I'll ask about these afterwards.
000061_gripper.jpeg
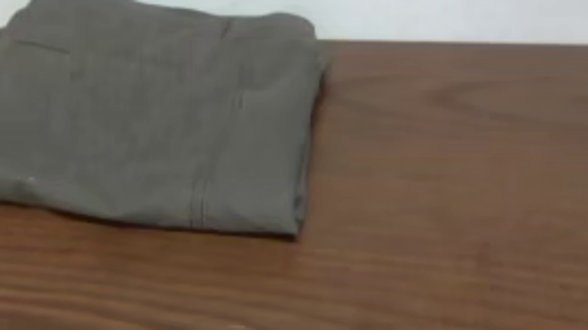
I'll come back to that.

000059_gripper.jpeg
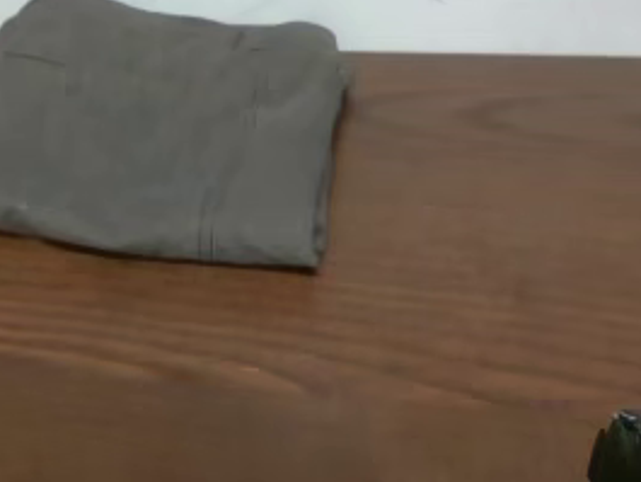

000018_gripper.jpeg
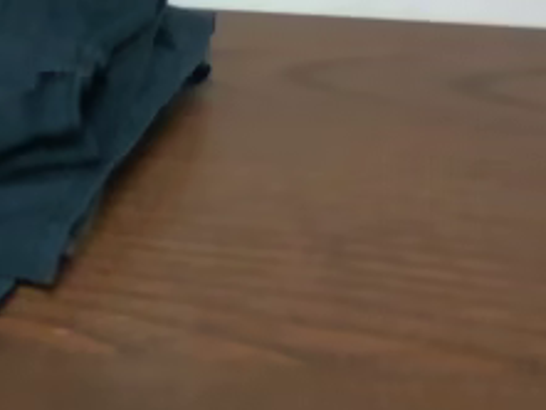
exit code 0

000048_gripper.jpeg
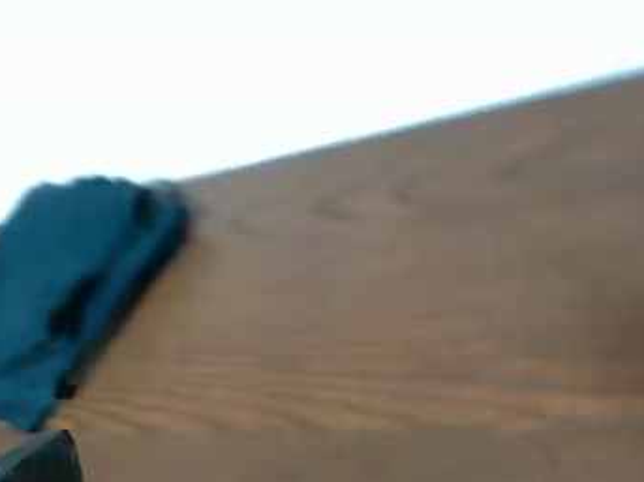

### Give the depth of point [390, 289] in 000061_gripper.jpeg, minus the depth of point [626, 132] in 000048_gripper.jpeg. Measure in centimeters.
-14.5 centimeters

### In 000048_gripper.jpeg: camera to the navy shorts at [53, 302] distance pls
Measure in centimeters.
64.3 centimeters

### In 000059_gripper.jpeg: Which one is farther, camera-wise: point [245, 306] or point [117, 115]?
Point [117, 115]

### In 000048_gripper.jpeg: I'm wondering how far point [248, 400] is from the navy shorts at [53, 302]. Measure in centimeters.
25.5 centimeters

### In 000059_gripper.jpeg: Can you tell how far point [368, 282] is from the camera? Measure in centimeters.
38.6 centimeters

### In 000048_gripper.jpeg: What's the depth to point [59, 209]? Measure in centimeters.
75.1 centimeters

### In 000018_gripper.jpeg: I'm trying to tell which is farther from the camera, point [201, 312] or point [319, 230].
Point [319, 230]

